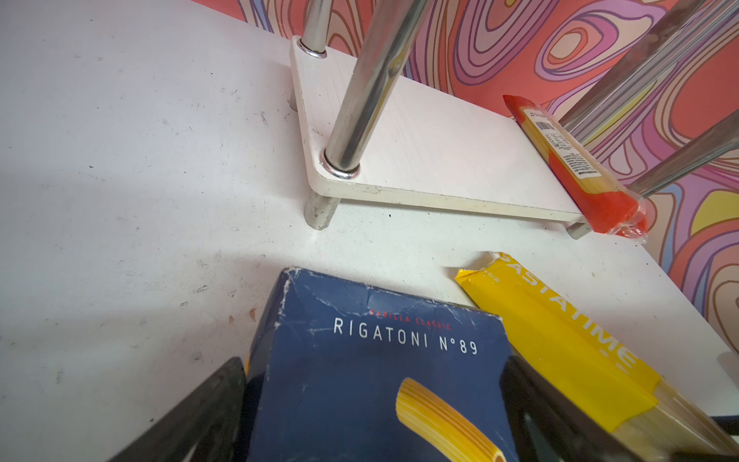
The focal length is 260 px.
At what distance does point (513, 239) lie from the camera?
1.180 feet

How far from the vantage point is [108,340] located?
0.134 metres

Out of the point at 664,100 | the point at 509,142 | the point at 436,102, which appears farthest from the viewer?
the point at 664,100

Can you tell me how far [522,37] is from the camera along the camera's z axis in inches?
20.82

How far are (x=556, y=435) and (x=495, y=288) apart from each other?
0.614 ft

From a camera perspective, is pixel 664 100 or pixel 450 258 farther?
pixel 664 100

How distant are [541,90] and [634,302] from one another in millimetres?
477

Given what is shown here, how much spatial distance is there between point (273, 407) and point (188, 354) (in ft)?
0.283

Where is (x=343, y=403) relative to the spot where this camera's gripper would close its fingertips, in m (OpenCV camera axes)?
(-0.010, 0.015, 0.009)

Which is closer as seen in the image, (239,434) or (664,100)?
(239,434)

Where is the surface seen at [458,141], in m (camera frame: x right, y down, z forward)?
(0.099, -0.090, 0.299)

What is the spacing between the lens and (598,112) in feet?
2.368

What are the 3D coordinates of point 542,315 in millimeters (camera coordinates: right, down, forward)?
(148, 73, 224)

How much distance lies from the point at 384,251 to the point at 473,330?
11.0cm

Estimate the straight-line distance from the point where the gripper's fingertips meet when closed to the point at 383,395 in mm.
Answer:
26

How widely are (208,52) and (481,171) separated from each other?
0.339 metres

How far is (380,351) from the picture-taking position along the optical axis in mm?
122

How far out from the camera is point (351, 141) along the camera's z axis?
0.165 m

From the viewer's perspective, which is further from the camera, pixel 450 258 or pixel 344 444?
pixel 450 258

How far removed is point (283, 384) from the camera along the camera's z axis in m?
0.096

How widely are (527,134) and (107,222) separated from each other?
523 millimetres

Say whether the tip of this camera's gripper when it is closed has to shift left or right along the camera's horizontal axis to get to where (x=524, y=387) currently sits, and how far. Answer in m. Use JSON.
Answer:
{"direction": "right", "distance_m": 0.049}

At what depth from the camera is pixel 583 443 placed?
6.0 cm

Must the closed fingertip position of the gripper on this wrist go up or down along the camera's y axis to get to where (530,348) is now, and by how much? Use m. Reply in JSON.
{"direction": "down", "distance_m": 0.048}

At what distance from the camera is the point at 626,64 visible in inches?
15.89

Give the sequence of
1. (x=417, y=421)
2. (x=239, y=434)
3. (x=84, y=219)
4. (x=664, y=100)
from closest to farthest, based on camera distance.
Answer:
(x=239, y=434) → (x=417, y=421) → (x=84, y=219) → (x=664, y=100)

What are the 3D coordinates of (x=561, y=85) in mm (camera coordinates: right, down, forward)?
(464, -322, 634)
